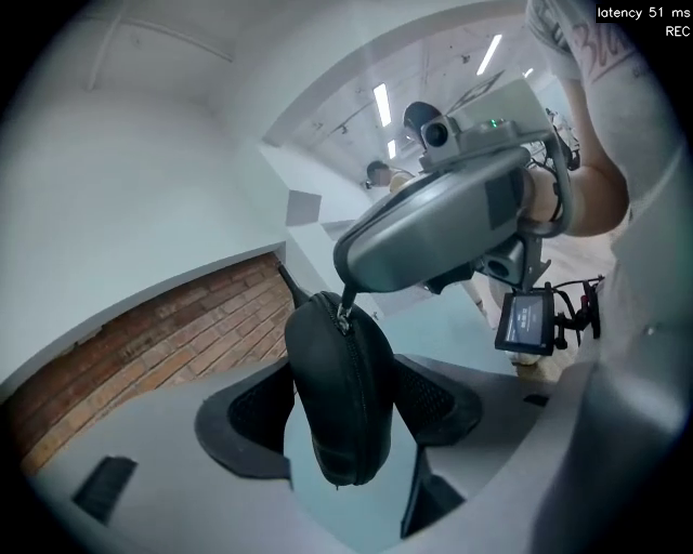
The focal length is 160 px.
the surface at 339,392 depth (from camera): 3.2 in
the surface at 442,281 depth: 4.5 in
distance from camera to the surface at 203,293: 22.1 in
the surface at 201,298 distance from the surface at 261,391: 28.9 in
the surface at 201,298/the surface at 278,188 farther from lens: The surface at 278,188
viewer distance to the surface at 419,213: 1.9 in
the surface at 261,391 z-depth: 2.8 in
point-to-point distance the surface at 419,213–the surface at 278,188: 42.2 in
